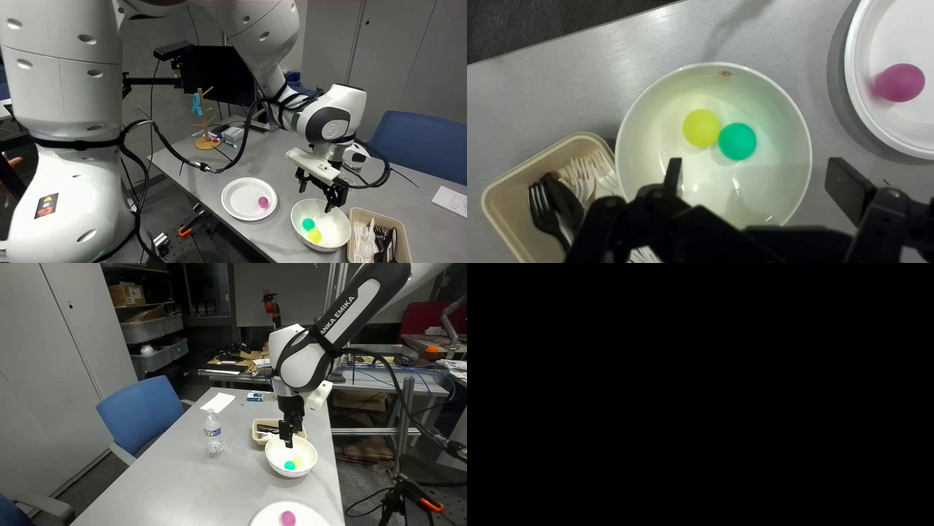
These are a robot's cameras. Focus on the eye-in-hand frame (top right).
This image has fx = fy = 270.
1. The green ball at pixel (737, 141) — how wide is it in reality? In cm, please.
3.9 centimeters or so.
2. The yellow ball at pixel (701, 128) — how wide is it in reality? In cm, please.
3.9 centimeters or so.
